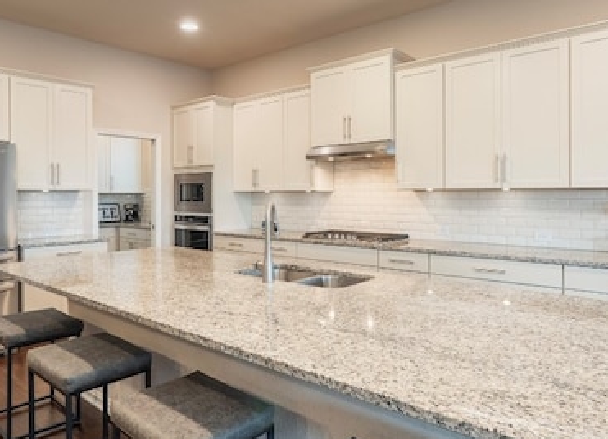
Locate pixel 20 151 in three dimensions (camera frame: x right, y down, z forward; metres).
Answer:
(-2.50, -0.60, 4.22)

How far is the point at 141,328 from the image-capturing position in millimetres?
2375

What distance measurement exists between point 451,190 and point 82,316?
2.94 m

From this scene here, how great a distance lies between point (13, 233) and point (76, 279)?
2.15m

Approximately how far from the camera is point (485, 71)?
356 centimetres

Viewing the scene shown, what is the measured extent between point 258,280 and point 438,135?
2282 millimetres

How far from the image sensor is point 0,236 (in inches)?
152

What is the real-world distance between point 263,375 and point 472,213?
2.75 m

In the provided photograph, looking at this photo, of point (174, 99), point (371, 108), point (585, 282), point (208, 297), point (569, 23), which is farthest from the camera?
point (174, 99)

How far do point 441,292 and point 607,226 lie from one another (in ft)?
6.93

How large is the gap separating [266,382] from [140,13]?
3.72 m

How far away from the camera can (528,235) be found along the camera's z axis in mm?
3673

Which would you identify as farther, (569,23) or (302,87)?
(302,87)

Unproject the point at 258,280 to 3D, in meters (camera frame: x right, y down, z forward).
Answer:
(-0.21, 0.28, 2.19)

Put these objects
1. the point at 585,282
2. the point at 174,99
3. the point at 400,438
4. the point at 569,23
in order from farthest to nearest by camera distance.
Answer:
the point at 174,99 → the point at 569,23 → the point at 585,282 → the point at 400,438

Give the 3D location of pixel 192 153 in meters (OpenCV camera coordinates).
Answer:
(-1.29, -0.77, 5.54)

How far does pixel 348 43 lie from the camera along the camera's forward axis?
4785 mm

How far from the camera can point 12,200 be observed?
3.92 m

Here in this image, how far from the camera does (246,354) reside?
1247mm

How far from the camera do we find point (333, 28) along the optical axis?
467cm

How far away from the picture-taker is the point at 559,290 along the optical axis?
303 cm

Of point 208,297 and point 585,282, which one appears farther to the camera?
point 585,282

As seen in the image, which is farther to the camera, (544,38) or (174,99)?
(174,99)
